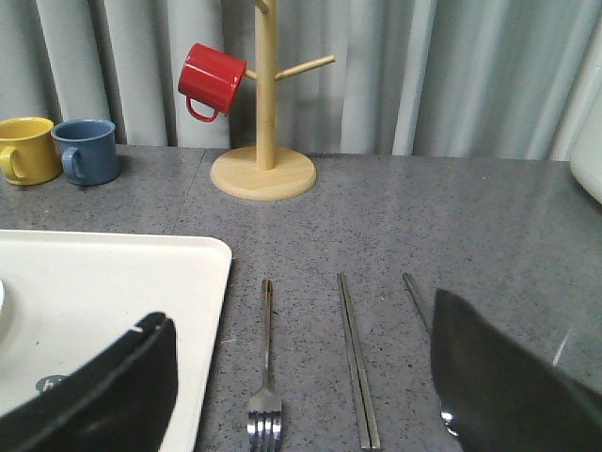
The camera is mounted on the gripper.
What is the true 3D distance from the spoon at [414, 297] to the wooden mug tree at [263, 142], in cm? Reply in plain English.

My estimate is 29.8 cm.

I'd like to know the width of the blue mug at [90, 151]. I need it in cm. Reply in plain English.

6.9 cm, roughly.

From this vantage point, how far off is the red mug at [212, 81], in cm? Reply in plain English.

It's 57.1 cm away.

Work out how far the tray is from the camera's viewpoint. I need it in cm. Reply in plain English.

45.2 cm from the camera.

